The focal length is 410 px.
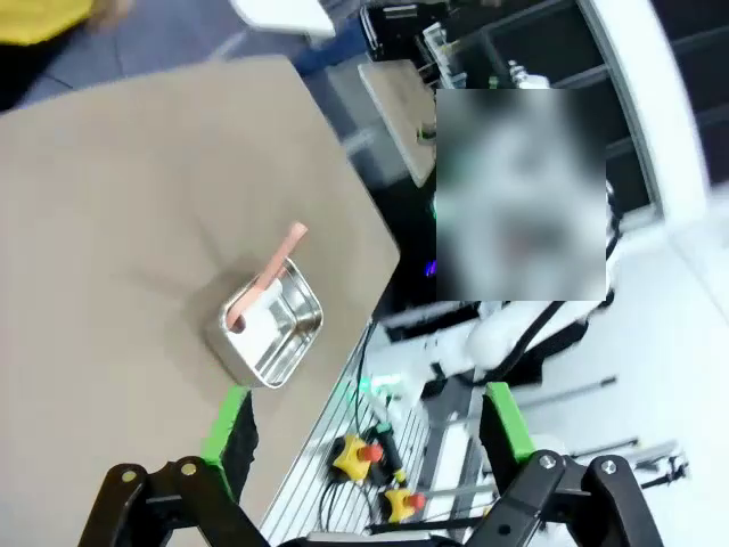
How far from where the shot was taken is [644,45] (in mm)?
2843

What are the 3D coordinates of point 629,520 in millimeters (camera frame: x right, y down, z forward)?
(61, 54, 69)

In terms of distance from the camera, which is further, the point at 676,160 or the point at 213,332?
the point at 676,160

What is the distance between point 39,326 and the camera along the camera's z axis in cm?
31.8

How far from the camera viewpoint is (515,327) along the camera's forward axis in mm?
829

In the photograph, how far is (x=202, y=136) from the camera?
596 mm

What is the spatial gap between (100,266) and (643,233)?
4.78 m

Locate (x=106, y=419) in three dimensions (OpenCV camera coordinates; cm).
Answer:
(-26.3, 14.3, 35.1)

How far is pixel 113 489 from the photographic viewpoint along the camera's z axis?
8.3 centimetres

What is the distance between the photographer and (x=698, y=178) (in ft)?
10.58

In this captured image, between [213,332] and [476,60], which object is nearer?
[213,332]

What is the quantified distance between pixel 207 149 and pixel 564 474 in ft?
2.11

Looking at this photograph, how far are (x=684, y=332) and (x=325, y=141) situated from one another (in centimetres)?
296.3

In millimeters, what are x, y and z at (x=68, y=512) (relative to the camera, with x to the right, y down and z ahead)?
(-278, 220, 276)

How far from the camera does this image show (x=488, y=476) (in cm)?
143.2

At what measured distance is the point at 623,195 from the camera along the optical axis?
3884 millimetres

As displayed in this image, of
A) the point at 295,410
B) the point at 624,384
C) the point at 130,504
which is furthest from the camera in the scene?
the point at 624,384

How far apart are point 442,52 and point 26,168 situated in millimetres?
4295

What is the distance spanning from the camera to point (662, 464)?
544 millimetres

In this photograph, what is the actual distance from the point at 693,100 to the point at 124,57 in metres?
4.68

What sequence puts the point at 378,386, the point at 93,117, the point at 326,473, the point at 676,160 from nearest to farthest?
1. the point at 93,117
2. the point at 326,473
3. the point at 378,386
4. the point at 676,160

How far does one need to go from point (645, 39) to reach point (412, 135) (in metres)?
3.06

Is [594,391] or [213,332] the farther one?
[594,391]
